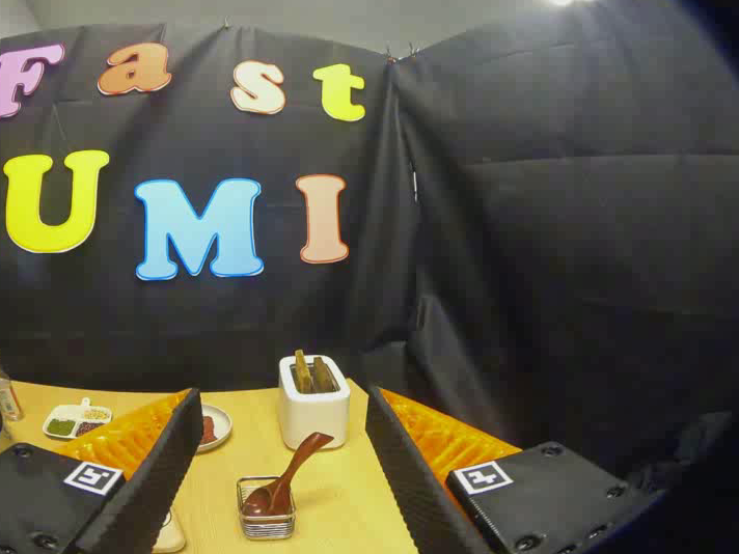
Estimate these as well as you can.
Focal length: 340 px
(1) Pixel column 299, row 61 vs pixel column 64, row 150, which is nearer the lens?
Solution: pixel column 64, row 150
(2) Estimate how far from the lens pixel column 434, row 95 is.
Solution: about 41.8 inches
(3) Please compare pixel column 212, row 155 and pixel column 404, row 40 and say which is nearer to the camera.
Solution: pixel column 212, row 155
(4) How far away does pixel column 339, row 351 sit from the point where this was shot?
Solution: about 43.1 inches
